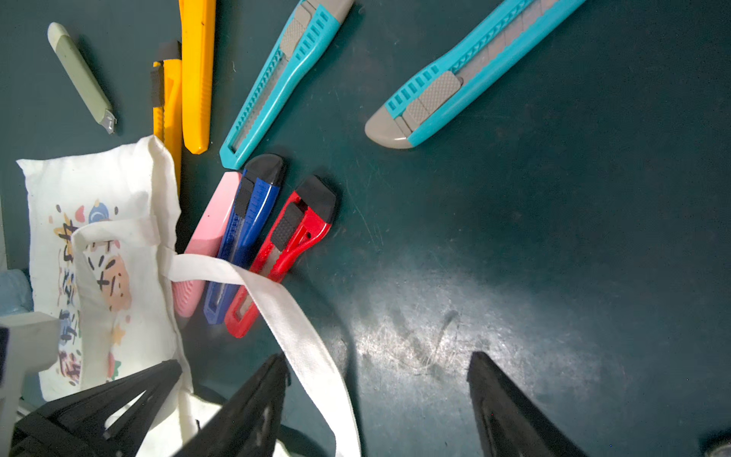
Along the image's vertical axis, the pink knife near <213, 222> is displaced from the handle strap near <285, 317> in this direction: up.
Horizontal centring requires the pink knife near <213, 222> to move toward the right.
